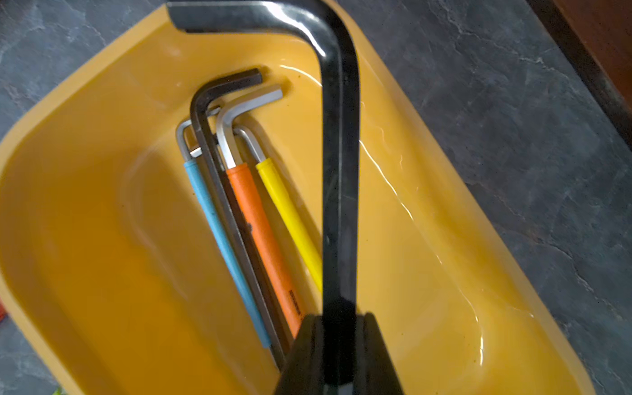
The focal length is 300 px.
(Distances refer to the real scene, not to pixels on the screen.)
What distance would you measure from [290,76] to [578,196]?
185 millimetres

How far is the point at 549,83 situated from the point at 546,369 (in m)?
0.142

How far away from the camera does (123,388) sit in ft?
0.461

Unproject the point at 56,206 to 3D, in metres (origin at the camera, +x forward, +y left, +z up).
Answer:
(0.139, 0.112, -0.003)

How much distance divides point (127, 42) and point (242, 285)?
12.5 cm

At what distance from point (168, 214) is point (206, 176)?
3.0 centimetres

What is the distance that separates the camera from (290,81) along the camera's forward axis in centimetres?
16.9

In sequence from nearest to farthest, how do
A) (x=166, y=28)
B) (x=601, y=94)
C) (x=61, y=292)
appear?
(x=166, y=28) < (x=61, y=292) < (x=601, y=94)

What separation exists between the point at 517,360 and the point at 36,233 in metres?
0.234

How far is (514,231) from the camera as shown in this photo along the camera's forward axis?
181mm

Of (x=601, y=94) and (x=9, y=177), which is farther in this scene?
(x=601, y=94)

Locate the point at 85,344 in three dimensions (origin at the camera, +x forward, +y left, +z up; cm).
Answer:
(13.6, 9.4, -5.5)

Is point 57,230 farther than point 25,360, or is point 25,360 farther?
point 25,360

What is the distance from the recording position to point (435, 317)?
0.184 meters

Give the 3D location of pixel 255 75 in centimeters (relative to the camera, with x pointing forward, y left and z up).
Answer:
(16.2, 3.2, 6.2)

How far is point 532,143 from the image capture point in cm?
17.3

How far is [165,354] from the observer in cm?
16.5

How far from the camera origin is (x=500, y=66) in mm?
167

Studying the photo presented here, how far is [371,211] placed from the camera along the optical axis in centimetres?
17.7

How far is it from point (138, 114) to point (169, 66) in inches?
1.22

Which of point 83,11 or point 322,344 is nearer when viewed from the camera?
point 322,344

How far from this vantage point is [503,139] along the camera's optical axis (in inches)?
6.82

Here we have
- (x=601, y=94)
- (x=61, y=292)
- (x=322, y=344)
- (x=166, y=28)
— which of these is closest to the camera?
(x=322, y=344)
